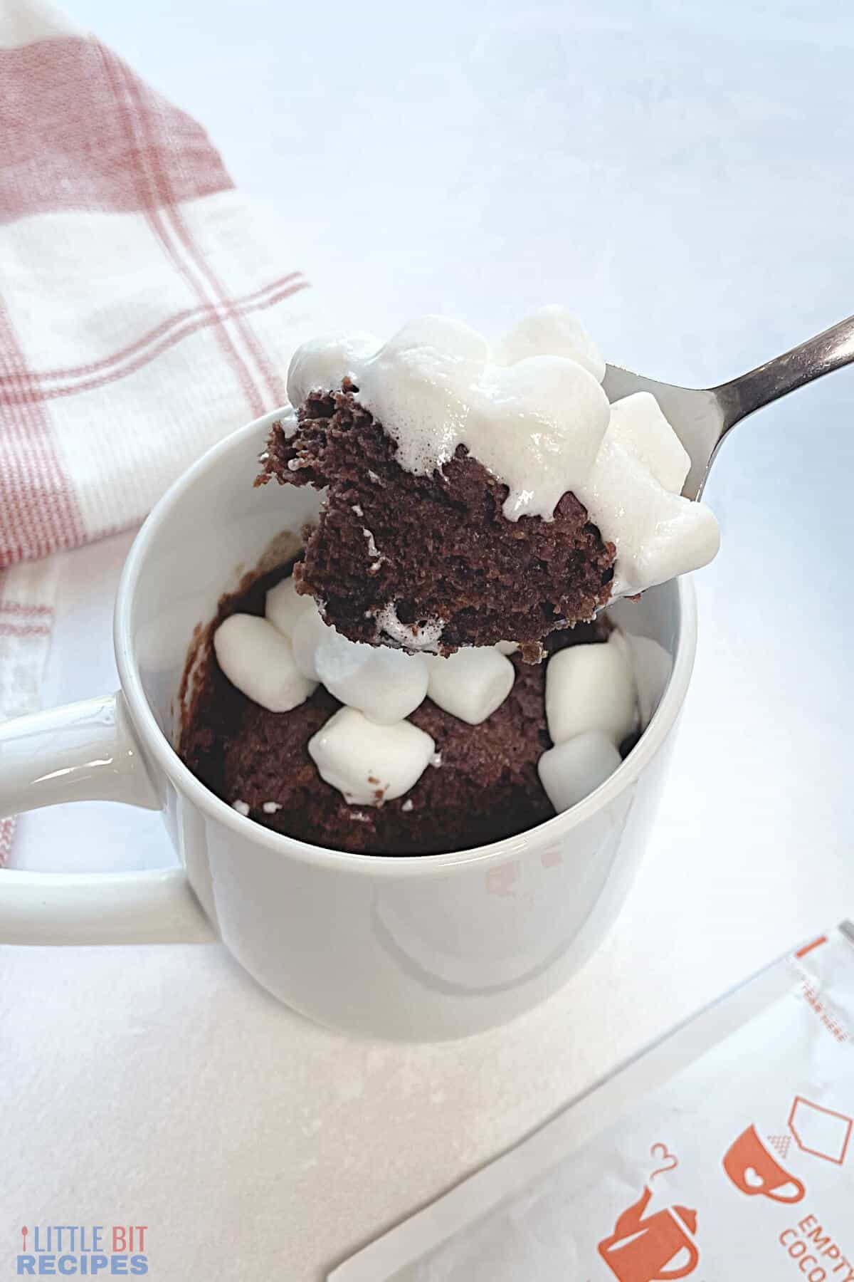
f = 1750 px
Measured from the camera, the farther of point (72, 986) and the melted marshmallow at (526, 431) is point (72, 986).
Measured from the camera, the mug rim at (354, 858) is 24.2 cm away.
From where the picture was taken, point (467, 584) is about 26.1 cm away.
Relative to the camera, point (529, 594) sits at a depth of 26.2 cm.
